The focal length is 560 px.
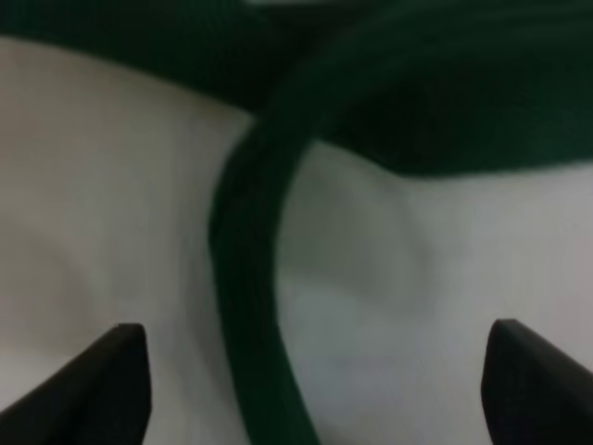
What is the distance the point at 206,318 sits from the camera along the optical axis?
0.177 m

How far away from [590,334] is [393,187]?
79mm

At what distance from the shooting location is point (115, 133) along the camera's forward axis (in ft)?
0.540

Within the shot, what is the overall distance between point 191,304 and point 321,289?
41mm

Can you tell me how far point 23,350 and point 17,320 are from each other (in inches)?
0.40

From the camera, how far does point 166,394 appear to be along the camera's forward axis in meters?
0.182

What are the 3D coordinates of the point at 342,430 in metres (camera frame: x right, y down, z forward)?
(0.015, 0.070, 0.188)

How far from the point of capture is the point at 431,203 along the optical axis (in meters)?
0.170

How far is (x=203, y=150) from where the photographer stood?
166 millimetres

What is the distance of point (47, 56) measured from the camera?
0.160 m

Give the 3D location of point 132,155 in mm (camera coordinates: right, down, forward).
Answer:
(-48, -19, 166)

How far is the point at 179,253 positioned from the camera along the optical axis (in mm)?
173

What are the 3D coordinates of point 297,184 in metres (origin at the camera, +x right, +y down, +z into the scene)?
(0.001, -0.011, 0.169)

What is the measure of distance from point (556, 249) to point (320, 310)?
0.074 m

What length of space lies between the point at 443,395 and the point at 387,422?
2.0cm

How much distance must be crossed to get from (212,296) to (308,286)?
0.030m

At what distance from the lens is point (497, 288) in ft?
0.579

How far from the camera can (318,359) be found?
18.2cm
